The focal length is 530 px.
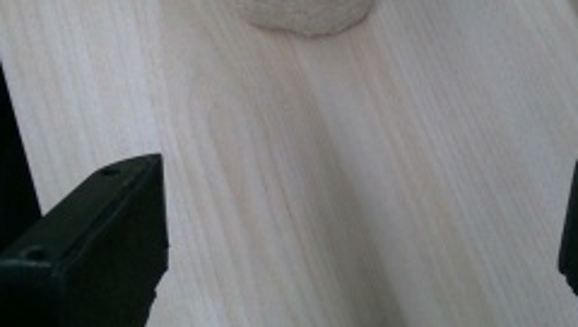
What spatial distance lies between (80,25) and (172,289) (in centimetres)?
10.6

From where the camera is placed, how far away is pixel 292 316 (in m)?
0.179

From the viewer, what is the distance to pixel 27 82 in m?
0.201

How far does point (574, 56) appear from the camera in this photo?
18.1cm

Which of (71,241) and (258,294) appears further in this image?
(258,294)

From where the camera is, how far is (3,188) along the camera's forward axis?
30.6 cm

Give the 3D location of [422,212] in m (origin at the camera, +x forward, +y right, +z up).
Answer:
(0.179, 0.046, -0.017)

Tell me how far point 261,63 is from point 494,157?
0.295 ft

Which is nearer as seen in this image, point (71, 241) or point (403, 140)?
point (71, 241)

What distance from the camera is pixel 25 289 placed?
2.55 inches

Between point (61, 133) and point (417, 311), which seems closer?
point (417, 311)

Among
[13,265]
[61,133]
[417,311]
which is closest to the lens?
[13,265]

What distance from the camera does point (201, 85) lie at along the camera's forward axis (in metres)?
0.194

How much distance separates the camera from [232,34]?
19.6cm

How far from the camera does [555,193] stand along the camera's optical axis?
0.176 metres

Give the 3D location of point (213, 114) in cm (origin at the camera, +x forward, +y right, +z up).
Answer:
(19.2, -2.7, 1.8)

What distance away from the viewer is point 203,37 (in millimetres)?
197

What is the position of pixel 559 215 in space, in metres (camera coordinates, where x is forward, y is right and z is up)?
(0.174, 0.092, -0.018)

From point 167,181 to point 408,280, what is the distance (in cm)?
9.1

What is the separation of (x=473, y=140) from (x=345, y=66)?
0.053 m

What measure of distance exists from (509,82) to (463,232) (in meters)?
0.056

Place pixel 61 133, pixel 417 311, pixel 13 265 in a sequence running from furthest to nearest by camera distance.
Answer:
pixel 61 133 > pixel 417 311 > pixel 13 265

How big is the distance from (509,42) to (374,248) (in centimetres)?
8.9
